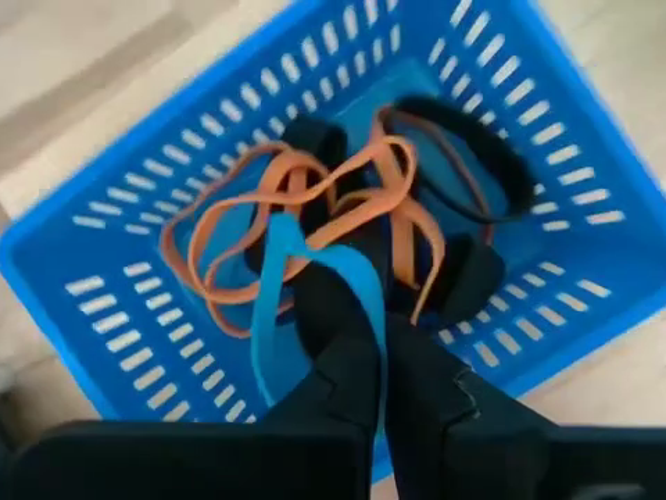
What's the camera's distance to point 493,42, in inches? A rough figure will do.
Its depth is about 5 in.
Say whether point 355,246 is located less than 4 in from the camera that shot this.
no
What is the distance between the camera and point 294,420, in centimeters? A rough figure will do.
It's roughly 6 cm from the lens.
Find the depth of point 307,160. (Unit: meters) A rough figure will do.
Roughly 0.14 m.
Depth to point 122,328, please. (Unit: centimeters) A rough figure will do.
Estimated at 14 cm.
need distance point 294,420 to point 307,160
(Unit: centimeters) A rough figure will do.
Estimated: 9 cm.
